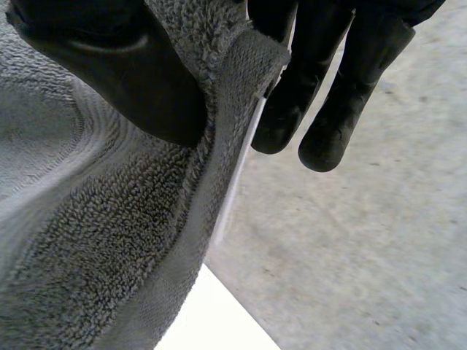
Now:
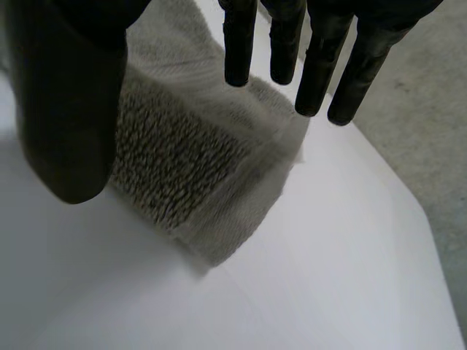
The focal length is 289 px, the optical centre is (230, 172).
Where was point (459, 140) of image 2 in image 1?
[318, 316]
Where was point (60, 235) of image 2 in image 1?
out of view
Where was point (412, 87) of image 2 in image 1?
[275, 273]
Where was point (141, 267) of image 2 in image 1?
out of view
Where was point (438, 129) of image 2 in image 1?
[301, 307]
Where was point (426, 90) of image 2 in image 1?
[285, 275]
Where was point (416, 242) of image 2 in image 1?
out of view
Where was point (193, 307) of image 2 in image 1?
out of view
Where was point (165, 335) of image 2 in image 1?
out of view
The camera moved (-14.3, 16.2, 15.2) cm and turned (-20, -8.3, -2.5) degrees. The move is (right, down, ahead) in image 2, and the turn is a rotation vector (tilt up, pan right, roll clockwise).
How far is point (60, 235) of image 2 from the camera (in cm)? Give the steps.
In image 1: out of view, so can't triangulate
Depth by eye ≈ 10.1 cm
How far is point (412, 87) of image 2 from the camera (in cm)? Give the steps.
In image 1: (275, 273)
Lens distortion: small
Without the rotation = (275, 273) rotated by (20, 8.3, 2.5) degrees = (313, 172)
Parallax in x = 313 − 412 = -99 px
Pixels from centre = 313 − 230 = 83 px
Depth = (focal length × move right − pixels from centre × move ahead) / parallax = (289 × (-14.3) − 83 × 15.2) / (-99) = (-4132.7 − 1261.6) / (-99) = -5394.3 / (-99) = 54.5 cm
